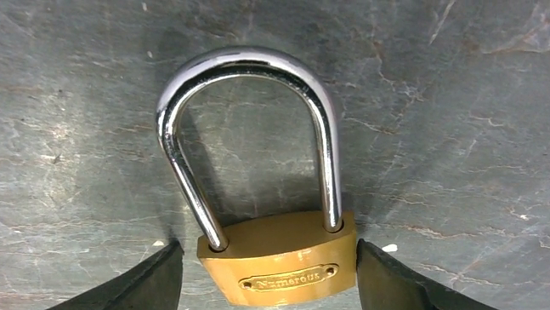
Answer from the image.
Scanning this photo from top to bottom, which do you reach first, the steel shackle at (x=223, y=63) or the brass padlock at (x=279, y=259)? the steel shackle
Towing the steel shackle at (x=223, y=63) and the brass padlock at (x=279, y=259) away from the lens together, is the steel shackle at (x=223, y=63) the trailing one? yes
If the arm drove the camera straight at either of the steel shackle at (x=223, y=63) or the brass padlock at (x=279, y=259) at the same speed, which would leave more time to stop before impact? the brass padlock
